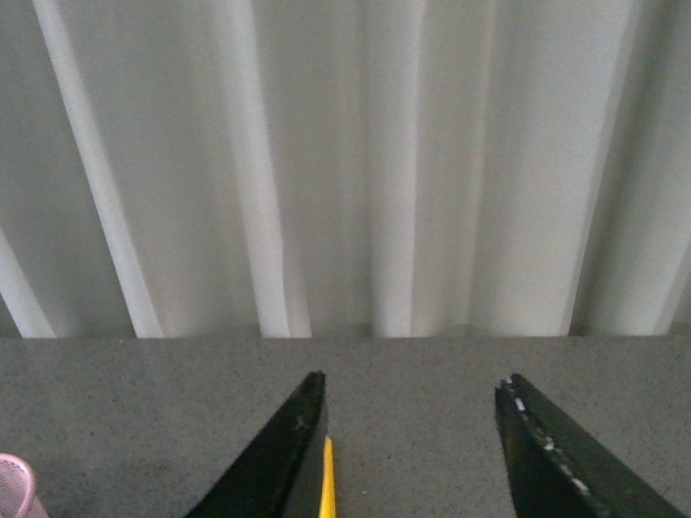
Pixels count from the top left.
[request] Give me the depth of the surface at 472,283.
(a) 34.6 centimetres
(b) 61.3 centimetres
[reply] b
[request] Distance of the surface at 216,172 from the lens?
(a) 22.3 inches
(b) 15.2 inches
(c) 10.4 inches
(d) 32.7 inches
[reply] a
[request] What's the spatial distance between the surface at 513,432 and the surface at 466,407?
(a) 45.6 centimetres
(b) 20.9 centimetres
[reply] a
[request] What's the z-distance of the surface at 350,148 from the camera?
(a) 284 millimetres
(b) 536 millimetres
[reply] b
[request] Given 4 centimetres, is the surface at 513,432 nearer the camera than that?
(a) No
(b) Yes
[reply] a
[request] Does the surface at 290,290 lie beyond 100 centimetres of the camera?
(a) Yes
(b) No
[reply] b
